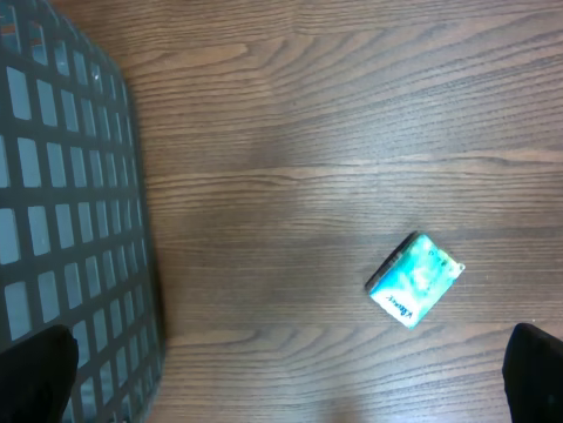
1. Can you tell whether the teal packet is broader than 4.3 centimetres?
yes
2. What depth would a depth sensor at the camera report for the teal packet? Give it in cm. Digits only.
33.6
